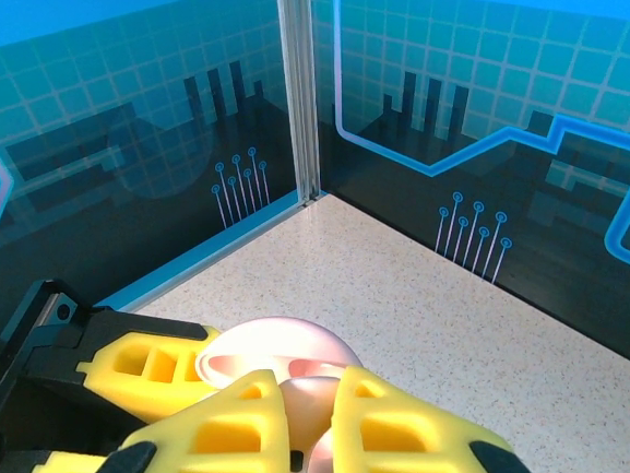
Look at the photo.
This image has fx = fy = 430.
Question: Between point (289,211) and point (139,158), what's closest to the camera?
Answer: point (139,158)

Question: Which one is more in the foreground, point (203,229) or point (378,323)?
Answer: point (378,323)

Question: Next, the distance between point (289,211) and point (139,158). [centimetres]
Answer: around 33.4 cm

